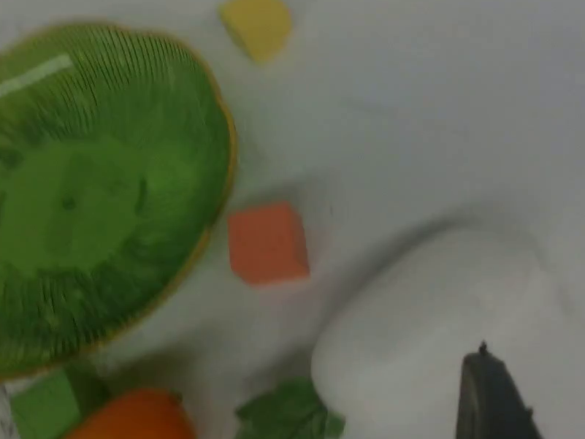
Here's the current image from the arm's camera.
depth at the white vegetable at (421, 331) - 30.6 centimetres
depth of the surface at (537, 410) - 31.4 centimetres
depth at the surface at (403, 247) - 36.9 centimetres
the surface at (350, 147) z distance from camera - 41.0 centimetres
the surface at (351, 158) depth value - 40.5 centimetres
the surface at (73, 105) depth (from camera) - 47.5 centimetres
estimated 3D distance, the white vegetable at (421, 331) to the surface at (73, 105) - 30.4 centimetres
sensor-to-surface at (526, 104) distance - 39.3 centimetres
